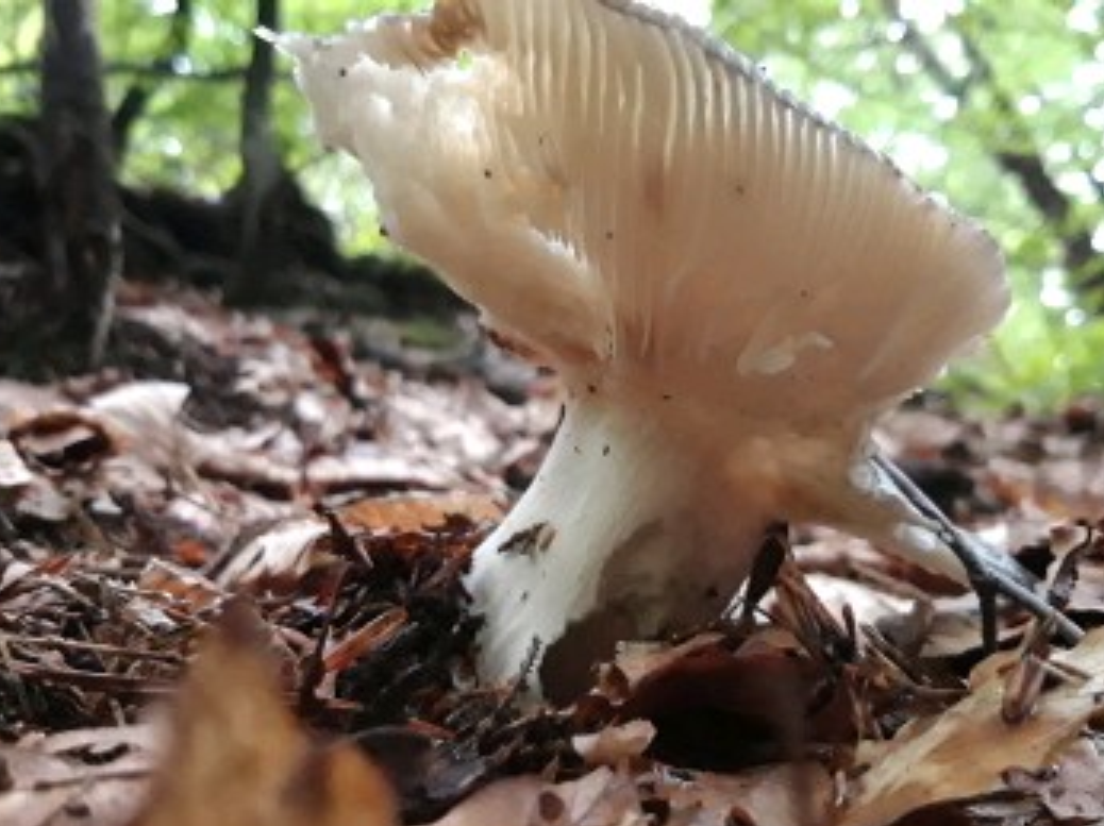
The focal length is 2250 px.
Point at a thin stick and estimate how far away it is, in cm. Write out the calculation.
Position in the image: (981, 559)
Edges: (872, 457), (1080, 639)
Apparent size = sqrt((1080 - 872)**2 + (639 - 457)**2) = 276 px
Real size ~ 5.0 cm
Distance = focal length * real size / apparent size = 2250 * 5.0 / 276 = 40.8 cm
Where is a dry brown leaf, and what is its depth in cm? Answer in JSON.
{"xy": [987, 738], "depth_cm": 32.7}
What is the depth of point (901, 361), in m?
0.384
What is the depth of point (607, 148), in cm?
37.0
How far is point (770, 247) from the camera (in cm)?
36.8
